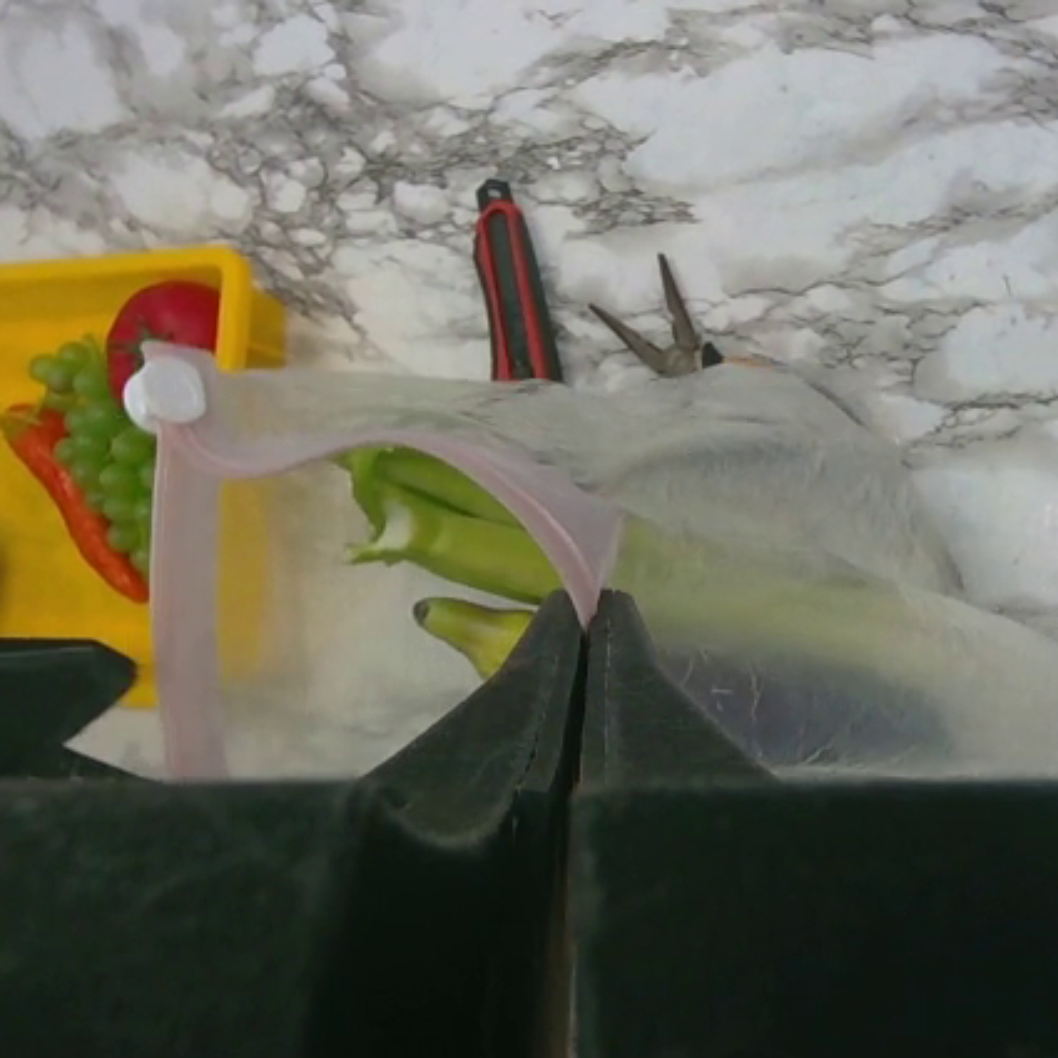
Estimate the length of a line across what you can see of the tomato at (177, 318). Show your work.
Real span ≈ 6.9 cm
Edge pixels: (108, 359), (217, 295)
Apparent span = sqrt((217 - 108)^2 + (359 - 295)^2) = 126 px
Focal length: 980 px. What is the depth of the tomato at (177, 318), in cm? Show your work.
Depth = focal length * real span / apparent span = 980 * 6.9 / 126 = 53.7 cm
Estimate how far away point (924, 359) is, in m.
0.473
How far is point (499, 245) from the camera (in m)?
0.526
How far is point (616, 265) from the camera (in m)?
0.524
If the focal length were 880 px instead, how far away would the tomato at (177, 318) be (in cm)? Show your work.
Depth = focal length * real span / apparent span = 880 * 6.9 / 126 = 48.2 cm
